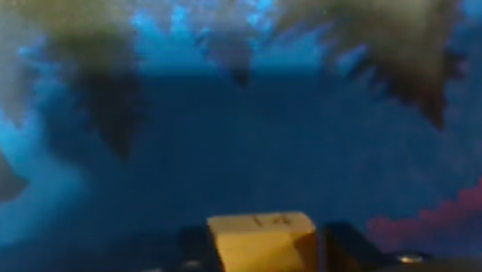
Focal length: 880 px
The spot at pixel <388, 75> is 0.0 cm above the work surface.
